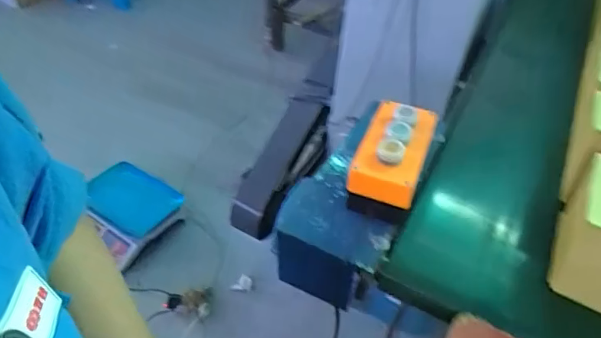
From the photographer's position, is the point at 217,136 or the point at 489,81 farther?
the point at 217,136

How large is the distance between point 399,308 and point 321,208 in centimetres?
63.2

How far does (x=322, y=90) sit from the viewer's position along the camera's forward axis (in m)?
1.387

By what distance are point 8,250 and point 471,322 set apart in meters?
0.441

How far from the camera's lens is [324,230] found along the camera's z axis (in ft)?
1.768

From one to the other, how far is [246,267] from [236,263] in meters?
0.037

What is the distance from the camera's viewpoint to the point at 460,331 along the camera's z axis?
1.565 feet

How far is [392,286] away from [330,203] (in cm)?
12.2

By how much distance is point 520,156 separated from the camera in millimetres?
803

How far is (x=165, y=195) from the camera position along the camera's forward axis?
1554 millimetres

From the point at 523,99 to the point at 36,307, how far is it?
0.802 meters

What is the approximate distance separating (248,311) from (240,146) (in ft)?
2.478

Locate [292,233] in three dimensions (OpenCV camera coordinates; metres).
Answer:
(-0.008, 0.073, 0.530)

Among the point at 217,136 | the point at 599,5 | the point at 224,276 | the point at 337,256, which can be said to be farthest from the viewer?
the point at 217,136

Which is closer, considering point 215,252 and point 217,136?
point 215,252

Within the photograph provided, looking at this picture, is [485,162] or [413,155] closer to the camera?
[413,155]

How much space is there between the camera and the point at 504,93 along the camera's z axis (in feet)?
2.654

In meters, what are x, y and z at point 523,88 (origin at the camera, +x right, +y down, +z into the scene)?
(0.384, -0.137, 0.800)

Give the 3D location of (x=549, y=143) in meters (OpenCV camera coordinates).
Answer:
(0.423, -0.042, 0.788)

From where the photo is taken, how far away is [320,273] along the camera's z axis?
1.810ft

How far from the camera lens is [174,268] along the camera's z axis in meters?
1.494

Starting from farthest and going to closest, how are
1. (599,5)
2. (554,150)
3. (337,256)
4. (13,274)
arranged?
(599,5)
(554,150)
(337,256)
(13,274)

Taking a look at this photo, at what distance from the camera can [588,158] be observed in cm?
54.2
